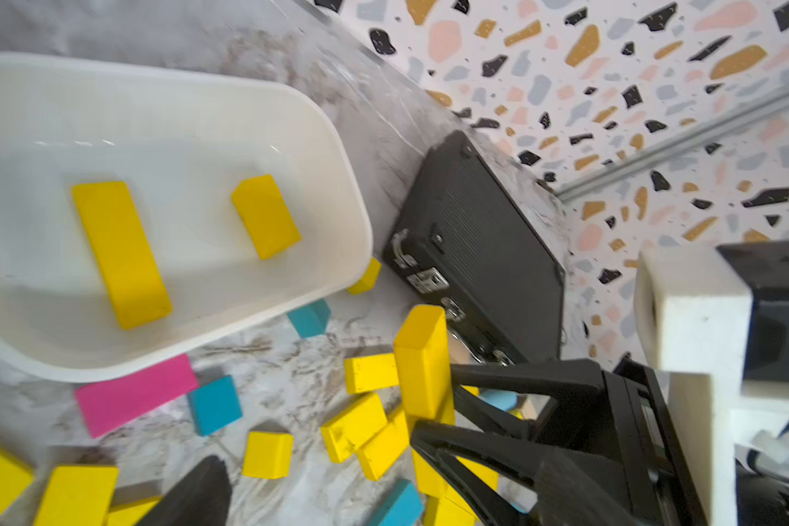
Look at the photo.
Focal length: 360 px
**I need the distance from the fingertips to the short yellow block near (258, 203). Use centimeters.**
24.0

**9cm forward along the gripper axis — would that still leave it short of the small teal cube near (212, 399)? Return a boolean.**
True

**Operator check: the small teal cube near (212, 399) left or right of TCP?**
left

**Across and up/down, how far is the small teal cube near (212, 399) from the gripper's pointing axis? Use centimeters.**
left 11.8, down 10.1

